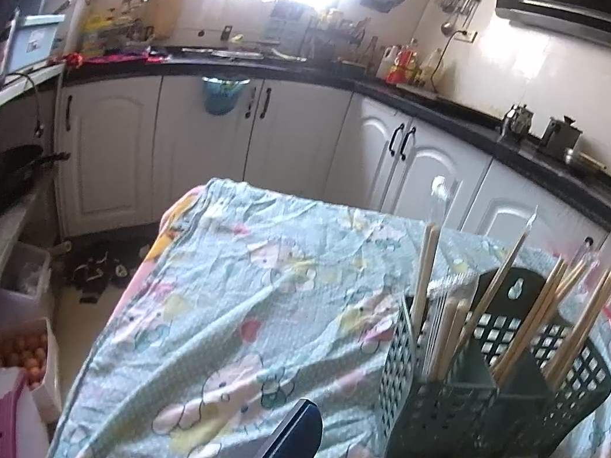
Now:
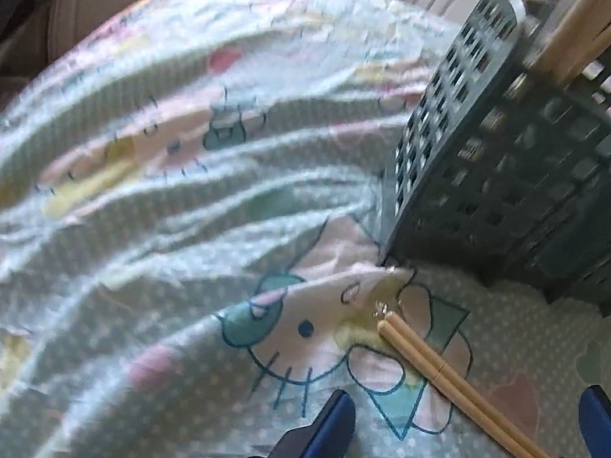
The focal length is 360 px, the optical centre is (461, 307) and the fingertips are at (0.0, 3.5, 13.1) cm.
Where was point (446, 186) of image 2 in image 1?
[406, 430]
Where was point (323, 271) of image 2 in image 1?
out of view
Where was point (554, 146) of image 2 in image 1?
[454, 404]
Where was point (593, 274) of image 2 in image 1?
[519, 441]
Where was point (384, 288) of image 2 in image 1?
out of view
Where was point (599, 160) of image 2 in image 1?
[482, 401]
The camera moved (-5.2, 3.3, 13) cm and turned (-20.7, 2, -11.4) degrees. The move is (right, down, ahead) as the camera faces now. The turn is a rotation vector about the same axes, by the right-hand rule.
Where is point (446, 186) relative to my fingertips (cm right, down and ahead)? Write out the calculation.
In image 1: (406, 430)
Lens distortion: too large to triangulate
Depth by eye ≈ 13.1 cm
Right of the camera ≈ -0.6 cm
Down from the camera ≈ -4.6 cm
From the fingertips = (right, down, depth) - fingertips = (-0.6, -4.6, 13.1) - (0.0, 3.5, 13.1) = (-0.6, -8.1, 0.0) cm
Between the fingers? no
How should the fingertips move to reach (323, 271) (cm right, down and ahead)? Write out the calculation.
In image 1: out of view, so can't triangulate
Depth by eye ≈ 13.9 cm
Right of the camera ≈ -5.6 cm
Down from the camera ≈ -1.5 cm
From the fingertips = (right, down, depth) - fingertips = (-5.6, -1.5, 13.9) - (0.0, 3.5, 13.1) = (-5.6, -5.0, 0.8) cm
Between the fingers? no
